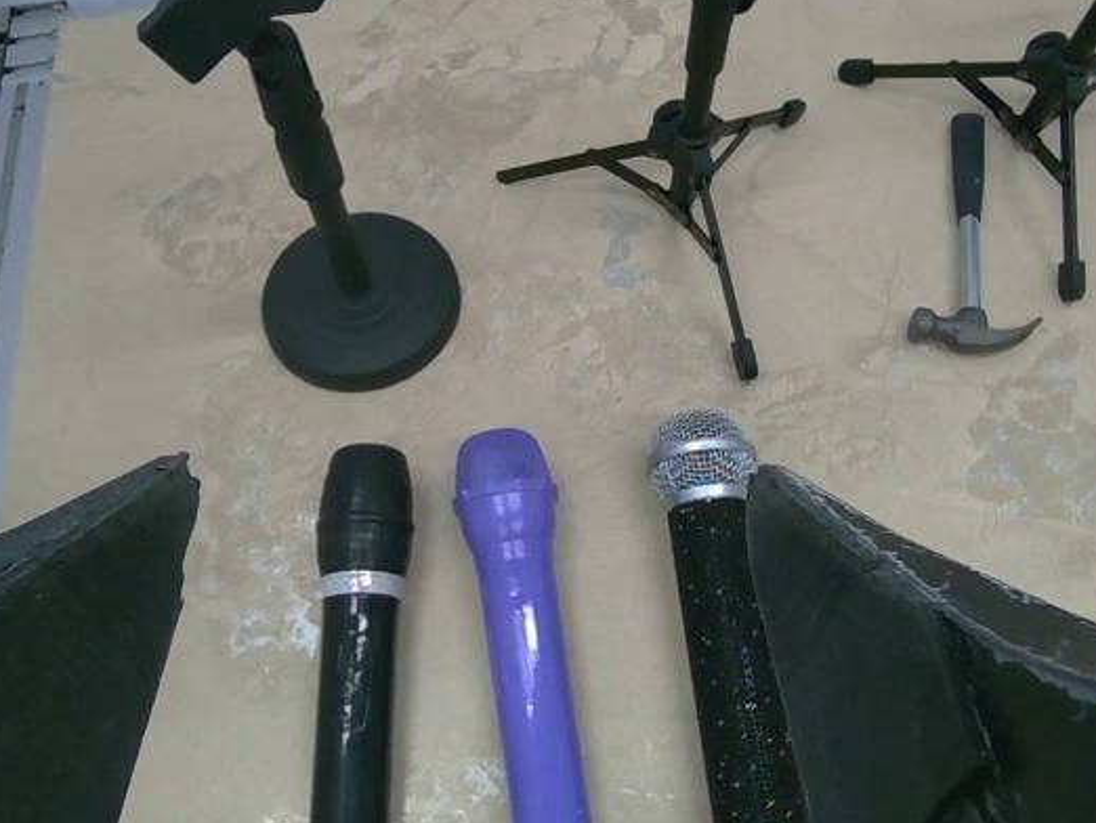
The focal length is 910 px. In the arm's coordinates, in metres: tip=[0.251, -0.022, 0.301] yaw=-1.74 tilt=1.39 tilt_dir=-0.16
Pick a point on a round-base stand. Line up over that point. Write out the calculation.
Round-base stand: at (353, 343)
Spot straight below the gripper: (531, 716)
Error right in the picture ≈ -0.094 m
Error up in the picture ≈ 0.187 m
Picture right, in the arm's axes = (cos(yaw), sin(yaw)) = (cos(-1.74), sin(-1.74)) = (-0.168, -0.986)
Picture up, in the arm's axes = (-sin(yaw), cos(yaw)) = (0.986, -0.168)
Move = error right * picture right + error up * picture up = -0.094 * (-0.168, -0.986) + 0.187 * (0.986, -0.168) = (0.200, 0.061) m
Target = tip + move = (0.251, -0.022) + (0.200, 0.061) = (0.451, 0.039) m
Distance to move = sqrt(0.200^2 + 0.061^2) = 0.209 m
Lined up before the move (within 0.02 m)? 0.209 >= 0.02, so no
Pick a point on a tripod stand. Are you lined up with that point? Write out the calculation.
Tripod stand: at (687, 129)
Spot straight below the gripper: (531, 716)
Error right in the picture ≈ 0.084 m
Error up in the picture ≈ 0.271 m
Picture right, in the arm's axes = (cos(yaw), sin(yaw)) = (cos(-1.74), sin(-1.74)) = (-0.168, -0.986)
Picture up, in the arm's axes = (-sin(yaw), cos(yaw)) = (0.986, -0.168)
Move = error right * picture right + error up * picture up = 0.084 * (-0.168, -0.986) + 0.271 * (0.986, -0.168) = (0.253, -0.128) m
Target = tip + move = (0.251, -0.022) + (0.253, -0.128) = (0.504, -0.150) m
Distance to move = sqrt(0.253^2 + (-0.128)^2) = 0.284 m
Lined up (within 0.02 m)? 0.284 >= 0.02, so no
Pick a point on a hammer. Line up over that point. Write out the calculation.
Hammer: at (960, 332)
Spot straight below the gripper: (531, 716)
Error right in the picture ≈ 0.224 m
Error up in the picture ≈ 0.186 m
Picture right, in the arm's axes = (cos(yaw), sin(yaw)) = (cos(-1.74), sin(-1.74)) = (-0.168, -0.986)
Picture up, in the arm's axes = (-sin(yaw), cos(yaw)) = (0.986, -0.168)
Move = error right * picture right + error up * picture up = 0.224 * (-0.168, -0.986) + 0.186 * (0.986, -0.168) = (0.146, -0.252) m
Target = tip + move = (0.251, -0.022) + (0.146, -0.252) = (0.397, -0.274) m
Distance to move = sqrt(0.146^2 + (-0.252)^2) = 0.291 m
Lined up before the move (within 0.02 m)? 0.291 >= 0.02, so no
